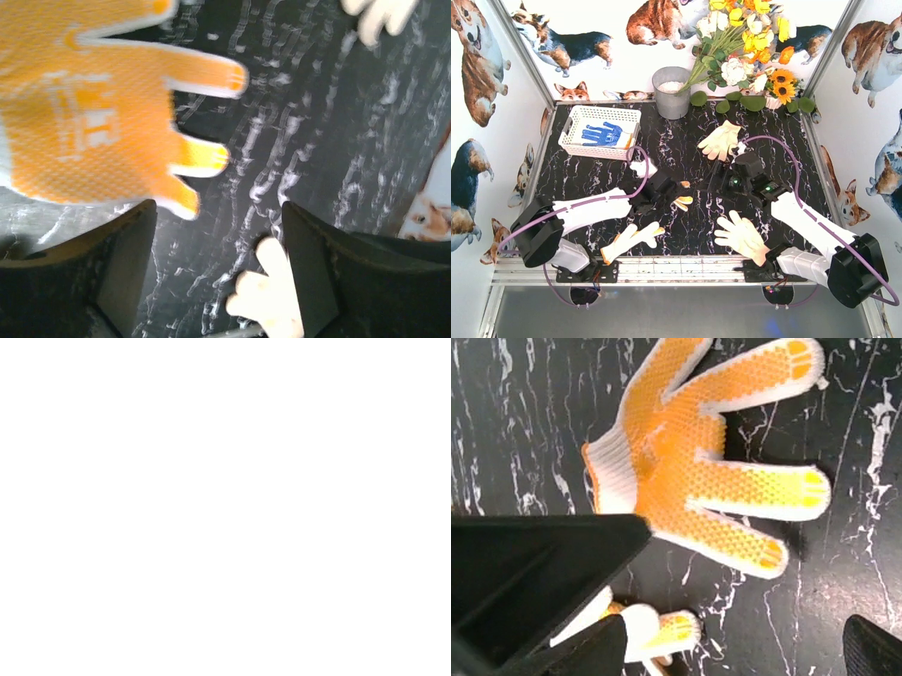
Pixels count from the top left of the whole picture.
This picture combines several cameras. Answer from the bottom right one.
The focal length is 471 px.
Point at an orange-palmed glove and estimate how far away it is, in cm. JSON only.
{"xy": [700, 463], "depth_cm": 27.7}
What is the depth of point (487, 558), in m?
0.17
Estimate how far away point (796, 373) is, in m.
0.24
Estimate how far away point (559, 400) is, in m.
0.41
